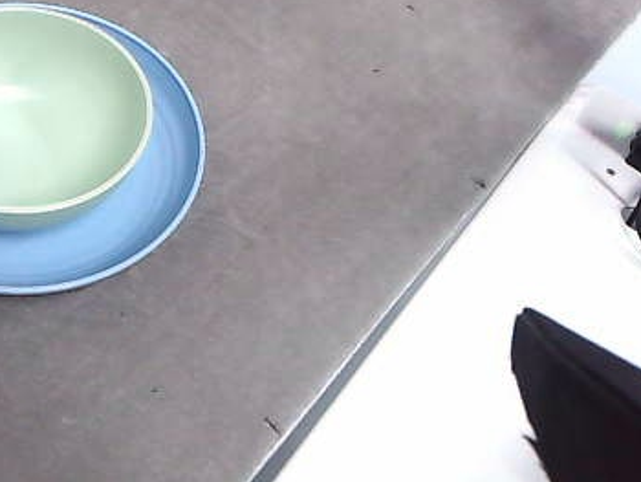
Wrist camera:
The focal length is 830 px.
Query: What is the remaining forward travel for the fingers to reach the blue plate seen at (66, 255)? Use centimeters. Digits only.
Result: 29.0
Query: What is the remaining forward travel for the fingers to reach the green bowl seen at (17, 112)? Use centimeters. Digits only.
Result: 36.7
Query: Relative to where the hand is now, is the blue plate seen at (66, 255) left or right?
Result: left
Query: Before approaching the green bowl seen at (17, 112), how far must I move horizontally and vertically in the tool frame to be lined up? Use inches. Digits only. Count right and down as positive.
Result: -4.5, 3.5
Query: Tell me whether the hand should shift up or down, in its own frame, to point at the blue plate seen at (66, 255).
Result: down
